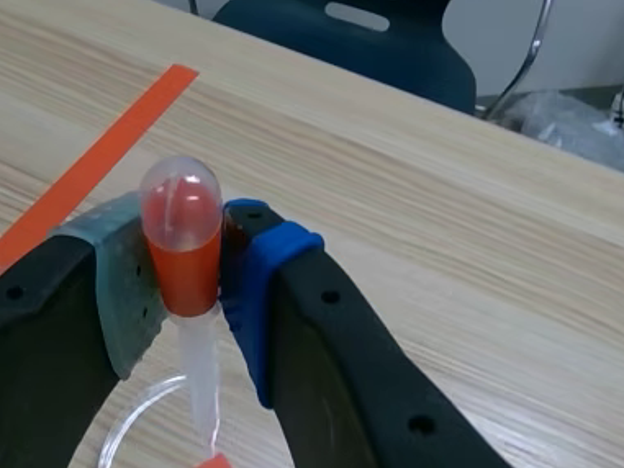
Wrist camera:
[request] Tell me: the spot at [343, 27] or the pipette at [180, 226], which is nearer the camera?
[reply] the pipette at [180, 226]
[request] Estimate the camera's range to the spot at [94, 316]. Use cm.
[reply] 9.6 cm
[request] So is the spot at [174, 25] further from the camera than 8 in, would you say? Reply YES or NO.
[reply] YES
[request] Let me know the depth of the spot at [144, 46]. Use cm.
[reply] 43.4 cm
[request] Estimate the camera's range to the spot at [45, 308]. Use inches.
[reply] 3.2 in
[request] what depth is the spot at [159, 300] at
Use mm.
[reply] 117 mm
